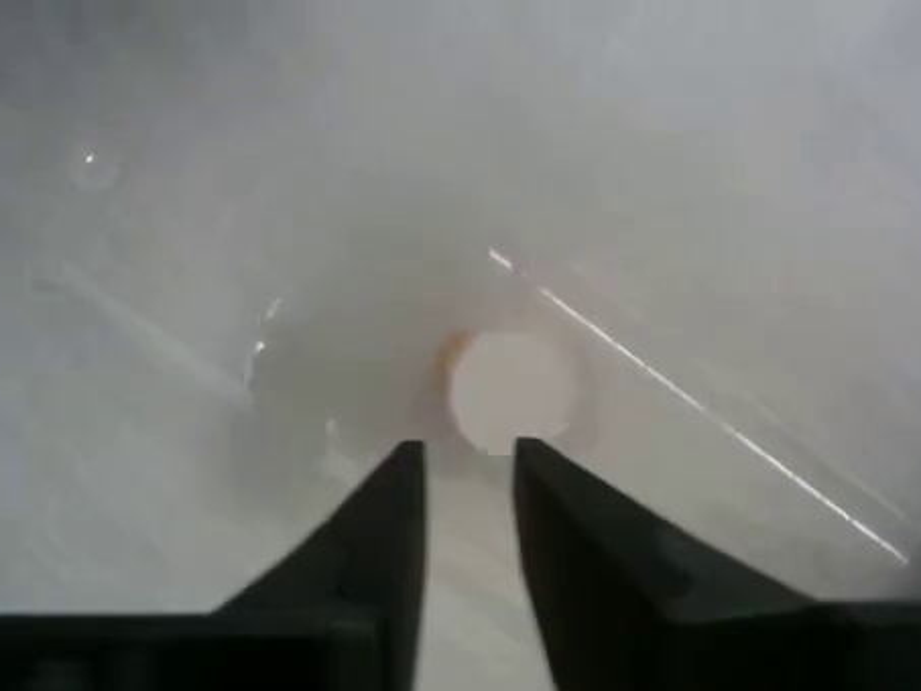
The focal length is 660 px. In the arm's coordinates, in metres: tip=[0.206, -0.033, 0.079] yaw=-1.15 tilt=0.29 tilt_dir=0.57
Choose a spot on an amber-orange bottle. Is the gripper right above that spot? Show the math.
Amber-orange bottle: pixel (515, 393)
Going straight down, the gripper lands at: (474, 442)
Gap right in the image ≈ 0.009 m
Gap up in the image ≈ 0.010 m
Image right, in the arm's axes = (cos(yaw), sin(yaw)) = (cos(-1.15), sin(-1.15)) = (0.408, -0.913)
Image up, in the arm's axes = (-sin(yaw), cos(yaw)) = (0.913, 0.408)
Move = gap right · image right + gap up · image up = 0.009 · (0.408, -0.913) + 0.010 · (0.913, 0.408) = (0.013, -0.004) m
Goal = tip + move = (0.206, -0.033) + (0.013, -0.004) = (0.219, -0.037) m
Distance to move = √(0.013² + (-0.004)²) = 0.014 m
Lined up (within 0.02 m)? 0.014 < 0.02, so yes
